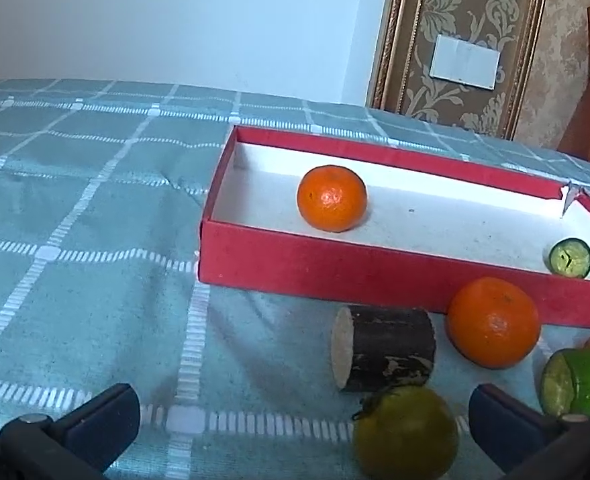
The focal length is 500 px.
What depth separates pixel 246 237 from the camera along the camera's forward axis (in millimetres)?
228

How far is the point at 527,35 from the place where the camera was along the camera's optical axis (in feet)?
3.216

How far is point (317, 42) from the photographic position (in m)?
0.929

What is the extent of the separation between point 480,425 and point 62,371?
148 millimetres

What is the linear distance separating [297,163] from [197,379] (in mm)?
248

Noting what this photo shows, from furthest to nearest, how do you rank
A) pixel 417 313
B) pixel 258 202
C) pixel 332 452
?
pixel 258 202 > pixel 417 313 > pixel 332 452

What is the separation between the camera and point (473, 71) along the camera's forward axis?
971 mm

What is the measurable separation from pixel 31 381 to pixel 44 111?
41.3cm

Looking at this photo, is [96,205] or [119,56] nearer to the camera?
[96,205]

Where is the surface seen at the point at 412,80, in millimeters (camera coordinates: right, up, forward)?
(229, 316, 933)

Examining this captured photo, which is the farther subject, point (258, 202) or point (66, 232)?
point (258, 202)

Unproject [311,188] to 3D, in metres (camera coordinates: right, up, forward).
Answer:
(0.010, 0.031, 0.301)

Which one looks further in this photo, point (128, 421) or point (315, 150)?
point (315, 150)

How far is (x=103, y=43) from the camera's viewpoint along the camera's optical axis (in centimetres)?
80.1

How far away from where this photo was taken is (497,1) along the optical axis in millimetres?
915

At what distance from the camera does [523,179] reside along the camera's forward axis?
1.368ft

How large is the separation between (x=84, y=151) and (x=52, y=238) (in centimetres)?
15.5

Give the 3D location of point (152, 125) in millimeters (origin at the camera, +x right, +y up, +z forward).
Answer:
(-144, 116, 482)

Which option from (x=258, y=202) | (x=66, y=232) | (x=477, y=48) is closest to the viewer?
(x=66, y=232)

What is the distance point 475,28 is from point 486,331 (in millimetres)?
911

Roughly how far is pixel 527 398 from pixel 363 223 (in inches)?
6.65

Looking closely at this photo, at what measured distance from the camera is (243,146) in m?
0.393

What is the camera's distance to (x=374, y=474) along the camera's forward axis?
5.81 inches
